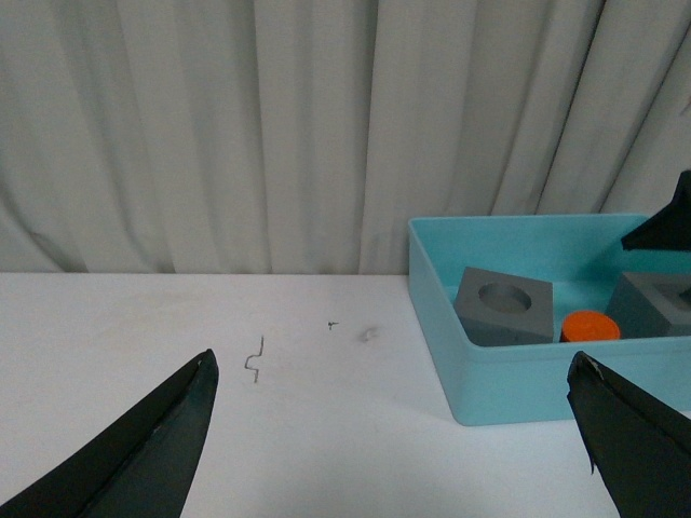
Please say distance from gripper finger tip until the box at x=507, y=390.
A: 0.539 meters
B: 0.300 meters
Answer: B: 0.300 meters
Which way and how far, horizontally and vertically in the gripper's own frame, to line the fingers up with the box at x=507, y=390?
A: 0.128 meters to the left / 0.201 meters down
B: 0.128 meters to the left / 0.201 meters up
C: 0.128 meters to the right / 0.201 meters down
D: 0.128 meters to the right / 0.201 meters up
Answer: C: 0.128 meters to the right / 0.201 meters down
